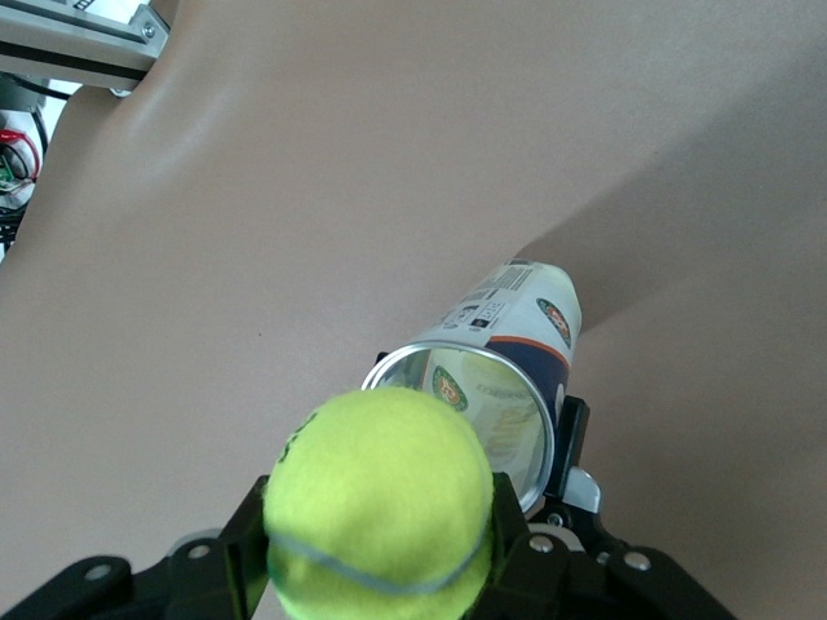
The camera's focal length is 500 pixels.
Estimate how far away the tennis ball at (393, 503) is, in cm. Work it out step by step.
Physical size ≈ 5.8 cm
Endpoints: (264, 503), (490, 503)
Size in the image = 490 − 264 = 226 px
Distance = focal length × physical size / size in the image = 500 × 5.8 / 226 = 12.8 cm
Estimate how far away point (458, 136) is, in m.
0.355
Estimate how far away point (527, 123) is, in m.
0.337
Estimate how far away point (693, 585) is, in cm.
9.6
